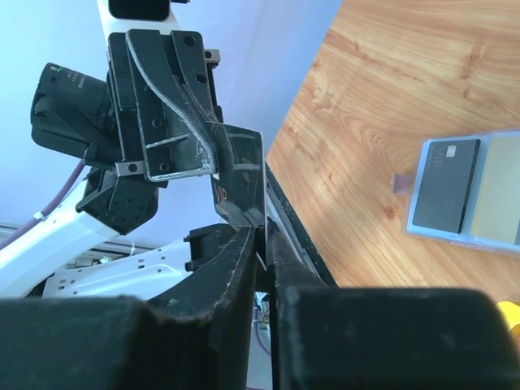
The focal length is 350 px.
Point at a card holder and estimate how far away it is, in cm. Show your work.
Location: (503, 182)
Opposite edges: (495, 251), (516, 129)
Span in the image = √((516 − 495)² + (251 − 129)²) = 124 px
True span ≈ 9.8 cm
Distance = focal length × true span / span in the image = 350 × 9.8 / 124 = 27.7 cm
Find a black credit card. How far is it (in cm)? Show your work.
Location: (452, 154)
Opposite edges: (435, 229), (454, 140)
Span in the image = √((454 − 435)² + (229 − 140)²) = 91 px
True span ≈ 8.6 cm
Distance = focal length × true span / span in the image = 350 × 8.6 / 91 = 33.1 cm
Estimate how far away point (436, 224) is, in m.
0.322
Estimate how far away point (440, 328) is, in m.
0.031
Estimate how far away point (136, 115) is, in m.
0.236
